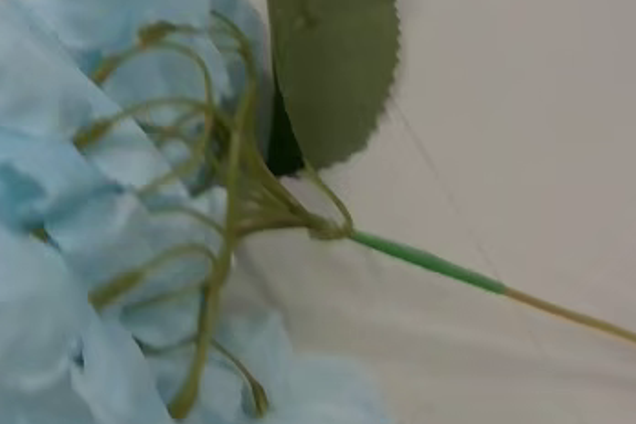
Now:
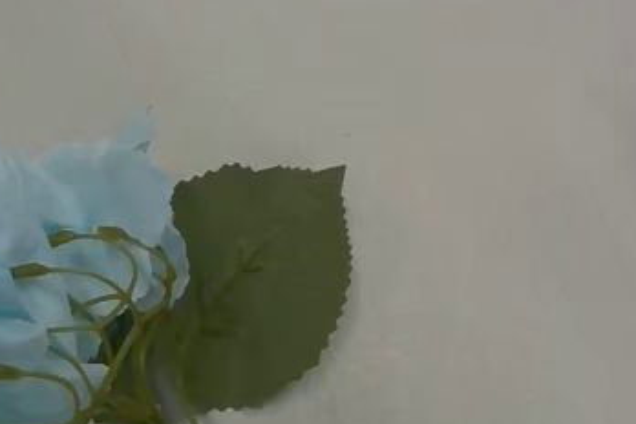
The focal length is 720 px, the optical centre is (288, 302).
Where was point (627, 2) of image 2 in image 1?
out of view
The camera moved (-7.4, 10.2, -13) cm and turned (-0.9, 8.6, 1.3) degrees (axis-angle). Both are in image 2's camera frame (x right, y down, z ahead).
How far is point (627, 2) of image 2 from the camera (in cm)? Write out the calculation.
Same point in image 1: out of view, so can't triangulate
Estimated depth ≈ 44.5 cm
